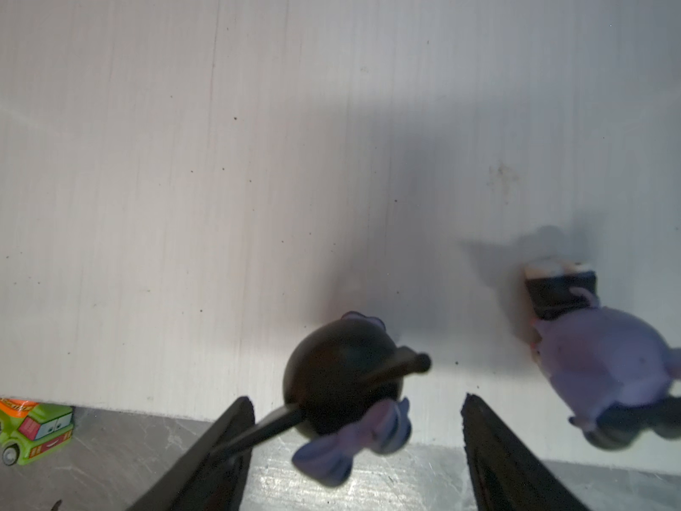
- how far should the hand go to the side and up or down to be in front of the orange-and-green car
- 8.1 inches left and 3.6 inches down
- Distance between end-effector fingertips and the figurine at column 612, row 368?
- 3.1 inches
- How far is the orange-and-green car beyond where the jaws currently end, along the gripper axis?
- 2.2 inches
